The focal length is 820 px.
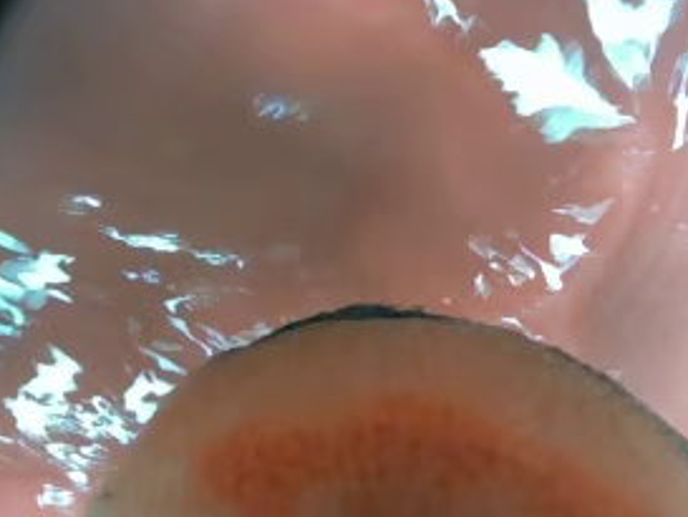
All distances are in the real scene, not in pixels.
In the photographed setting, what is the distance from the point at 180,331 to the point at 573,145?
0.07 m

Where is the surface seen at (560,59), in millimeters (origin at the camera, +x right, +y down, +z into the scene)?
(31, -28, 116)

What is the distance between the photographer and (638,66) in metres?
0.12

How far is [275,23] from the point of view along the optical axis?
11.5 centimetres

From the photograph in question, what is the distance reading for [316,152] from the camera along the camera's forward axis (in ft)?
0.40

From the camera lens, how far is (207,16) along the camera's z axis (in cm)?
11.5

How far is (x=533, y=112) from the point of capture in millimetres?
119

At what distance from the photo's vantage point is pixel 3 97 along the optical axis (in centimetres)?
12.0

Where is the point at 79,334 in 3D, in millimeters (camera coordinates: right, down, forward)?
(-43, 12, 135)

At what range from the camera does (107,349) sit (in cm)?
13.6

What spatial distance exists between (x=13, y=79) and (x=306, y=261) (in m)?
0.05

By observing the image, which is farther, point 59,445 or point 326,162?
point 59,445

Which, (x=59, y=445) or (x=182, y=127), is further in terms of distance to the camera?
(x=59, y=445)

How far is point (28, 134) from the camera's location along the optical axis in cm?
12.2

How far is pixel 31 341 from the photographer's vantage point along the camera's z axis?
136 millimetres

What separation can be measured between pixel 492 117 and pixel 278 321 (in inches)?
1.83

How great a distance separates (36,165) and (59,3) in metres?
0.02

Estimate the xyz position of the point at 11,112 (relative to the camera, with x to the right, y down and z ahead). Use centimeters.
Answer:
(-4.8, -2.1, 12.1)

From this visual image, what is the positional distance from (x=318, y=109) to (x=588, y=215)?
0.04m

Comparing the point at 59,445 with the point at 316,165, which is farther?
the point at 59,445

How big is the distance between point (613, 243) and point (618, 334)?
17 millimetres
